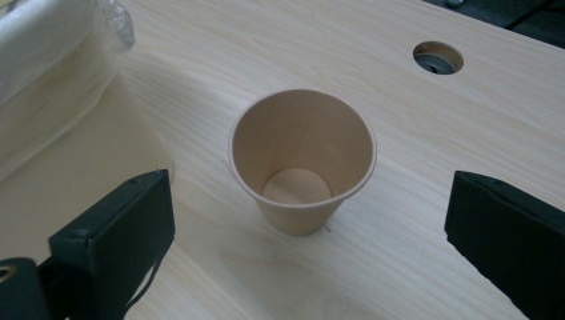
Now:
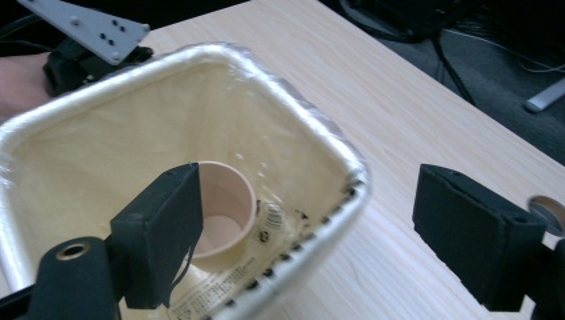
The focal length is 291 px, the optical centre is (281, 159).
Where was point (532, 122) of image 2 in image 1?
hidden
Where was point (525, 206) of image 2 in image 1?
[413, 59]
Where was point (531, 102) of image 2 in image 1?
out of view
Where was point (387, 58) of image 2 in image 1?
out of view
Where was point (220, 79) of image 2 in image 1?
out of view
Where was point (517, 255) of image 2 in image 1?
on the gripper
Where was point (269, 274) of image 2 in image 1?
moved
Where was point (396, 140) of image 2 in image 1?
[266, 27]
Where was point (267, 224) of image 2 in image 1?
hidden
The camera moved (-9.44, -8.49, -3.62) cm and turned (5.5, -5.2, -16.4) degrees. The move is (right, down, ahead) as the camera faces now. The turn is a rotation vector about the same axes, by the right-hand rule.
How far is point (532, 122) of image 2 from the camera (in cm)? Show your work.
In image 1: hidden, so can't triangulate
Depth ≈ 129.7 cm
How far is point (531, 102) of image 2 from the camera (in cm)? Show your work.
In image 1: out of view, so can't triangulate
Depth ≈ 132.0 cm
